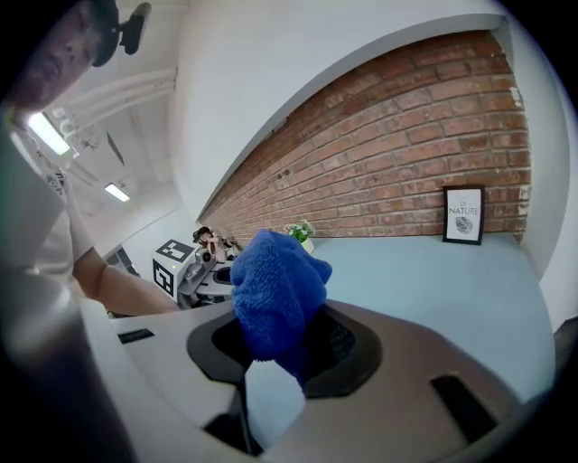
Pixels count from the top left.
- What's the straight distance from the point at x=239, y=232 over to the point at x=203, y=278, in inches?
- Around 68 inches.
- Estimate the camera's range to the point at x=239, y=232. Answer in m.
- Around 1.83 metres.
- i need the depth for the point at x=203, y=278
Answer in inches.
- Around 8 inches.
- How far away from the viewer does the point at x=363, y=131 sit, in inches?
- Around 16 inches.
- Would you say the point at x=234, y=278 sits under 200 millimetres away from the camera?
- Yes.
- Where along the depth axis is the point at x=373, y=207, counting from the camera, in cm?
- Around 54 centimetres.
